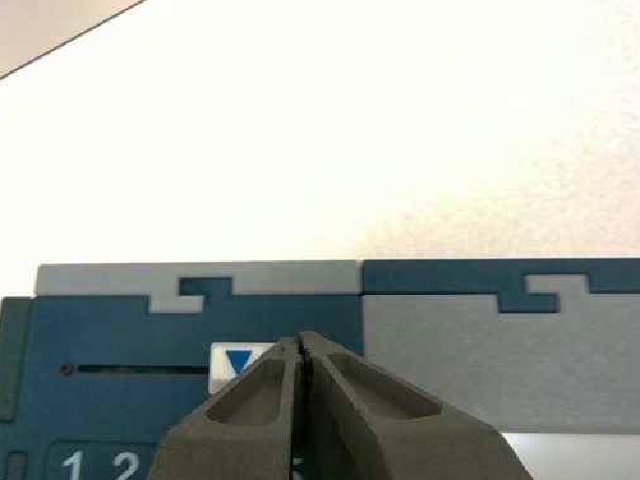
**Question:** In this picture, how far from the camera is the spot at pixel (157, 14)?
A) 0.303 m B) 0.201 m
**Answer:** A

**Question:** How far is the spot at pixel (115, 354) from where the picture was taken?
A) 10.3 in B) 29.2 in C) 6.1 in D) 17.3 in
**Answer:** C

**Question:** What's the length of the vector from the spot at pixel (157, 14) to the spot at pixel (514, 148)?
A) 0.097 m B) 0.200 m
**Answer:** B

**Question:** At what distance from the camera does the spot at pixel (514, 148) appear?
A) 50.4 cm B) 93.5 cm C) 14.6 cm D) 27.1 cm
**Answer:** D

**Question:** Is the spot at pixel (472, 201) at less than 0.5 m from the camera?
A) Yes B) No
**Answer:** A

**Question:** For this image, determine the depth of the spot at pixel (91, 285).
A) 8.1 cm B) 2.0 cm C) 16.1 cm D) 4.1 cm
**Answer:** C

